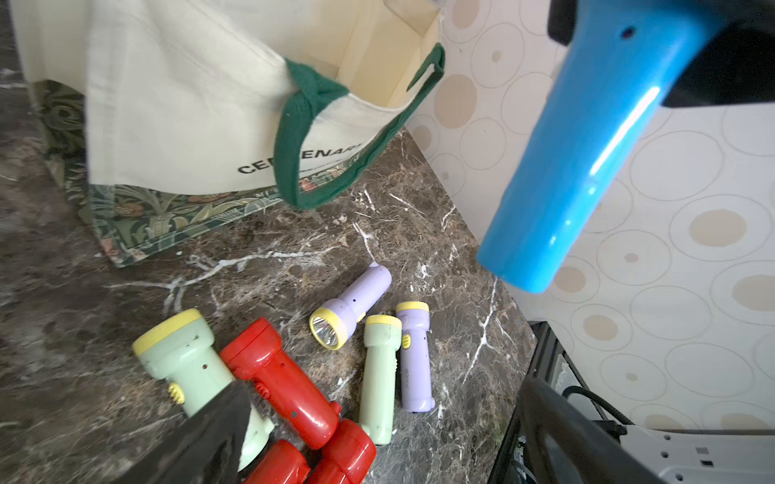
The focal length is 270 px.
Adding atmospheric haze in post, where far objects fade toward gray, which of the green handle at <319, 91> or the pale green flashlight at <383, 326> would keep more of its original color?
The green handle
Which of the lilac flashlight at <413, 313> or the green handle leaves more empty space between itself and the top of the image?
The lilac flashlight
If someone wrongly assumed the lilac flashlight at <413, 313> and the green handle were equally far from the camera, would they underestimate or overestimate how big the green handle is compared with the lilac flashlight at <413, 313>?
Overestimate
